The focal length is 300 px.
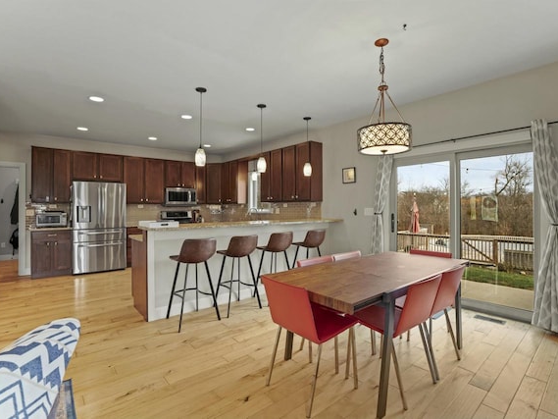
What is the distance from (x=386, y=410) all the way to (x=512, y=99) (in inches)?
130

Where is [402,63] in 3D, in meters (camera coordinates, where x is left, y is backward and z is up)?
(-1.21, -2.84, 1.43)

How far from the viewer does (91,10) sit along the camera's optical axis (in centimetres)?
213

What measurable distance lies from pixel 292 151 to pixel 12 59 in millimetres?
3765

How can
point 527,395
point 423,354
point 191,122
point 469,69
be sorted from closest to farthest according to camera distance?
point 527,395, point 423,354, point 469,69, point 191,122

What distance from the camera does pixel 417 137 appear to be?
12.8 ft

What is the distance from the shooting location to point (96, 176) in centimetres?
602

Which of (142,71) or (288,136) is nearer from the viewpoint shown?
(142,71)

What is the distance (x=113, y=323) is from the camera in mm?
3249

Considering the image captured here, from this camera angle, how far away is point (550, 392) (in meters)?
1.95

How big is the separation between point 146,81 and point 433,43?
291cm

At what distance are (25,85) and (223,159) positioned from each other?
4.73 m

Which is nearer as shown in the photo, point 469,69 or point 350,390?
point 350,390

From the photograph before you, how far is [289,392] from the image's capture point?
6.66 ft

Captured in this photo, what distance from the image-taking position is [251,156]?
21.1ft

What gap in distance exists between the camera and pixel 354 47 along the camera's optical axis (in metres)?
2.58

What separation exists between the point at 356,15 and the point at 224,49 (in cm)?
116

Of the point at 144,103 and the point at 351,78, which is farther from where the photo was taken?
the point at 144,103

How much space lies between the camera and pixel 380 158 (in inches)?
168

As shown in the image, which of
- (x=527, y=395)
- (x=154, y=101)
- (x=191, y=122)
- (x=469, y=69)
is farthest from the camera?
(x=191, y=122)

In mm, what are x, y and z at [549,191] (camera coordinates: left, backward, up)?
(-2660, -2821, 173)

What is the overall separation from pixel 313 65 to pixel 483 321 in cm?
326

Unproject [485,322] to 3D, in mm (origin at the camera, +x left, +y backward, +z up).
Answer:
(-2233, -3117, -1216)
